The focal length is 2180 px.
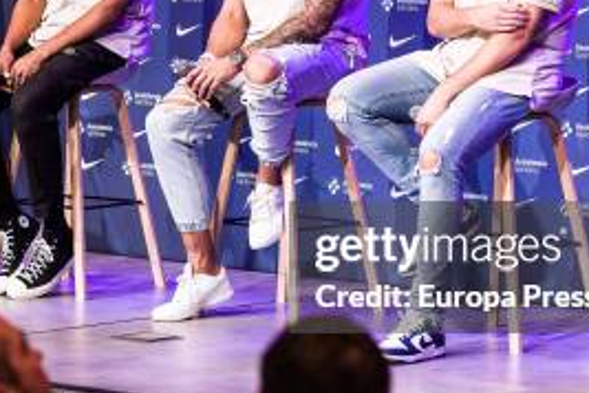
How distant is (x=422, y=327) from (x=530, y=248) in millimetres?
1061

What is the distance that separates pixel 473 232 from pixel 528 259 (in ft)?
1.54

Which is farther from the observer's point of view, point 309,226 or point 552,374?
point 309,226

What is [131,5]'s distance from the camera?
6738 millimetres

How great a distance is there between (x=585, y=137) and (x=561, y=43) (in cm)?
76

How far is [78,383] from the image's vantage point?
5350 millimetres

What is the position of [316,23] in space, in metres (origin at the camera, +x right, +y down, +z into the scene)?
(0.06, -0.50, 6.29)

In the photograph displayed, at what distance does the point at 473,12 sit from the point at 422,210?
565 millimetres

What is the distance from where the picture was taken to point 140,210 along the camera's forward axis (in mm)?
7114

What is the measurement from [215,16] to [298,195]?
2.24 ft

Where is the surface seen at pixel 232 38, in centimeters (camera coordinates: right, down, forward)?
(-18, -47, 654)

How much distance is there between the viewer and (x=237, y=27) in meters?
6.54

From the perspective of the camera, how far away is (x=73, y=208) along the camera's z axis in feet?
22.1

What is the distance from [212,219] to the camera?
675 centimetres

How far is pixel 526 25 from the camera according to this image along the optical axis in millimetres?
5893

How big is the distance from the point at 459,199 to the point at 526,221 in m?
1.00

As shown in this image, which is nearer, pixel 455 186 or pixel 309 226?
pixel 455 186

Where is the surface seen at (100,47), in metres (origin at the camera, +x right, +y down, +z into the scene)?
(-0.60, -0.46, 6.69)

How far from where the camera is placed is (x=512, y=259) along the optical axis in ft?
20.4

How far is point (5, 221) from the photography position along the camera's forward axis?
272 inches
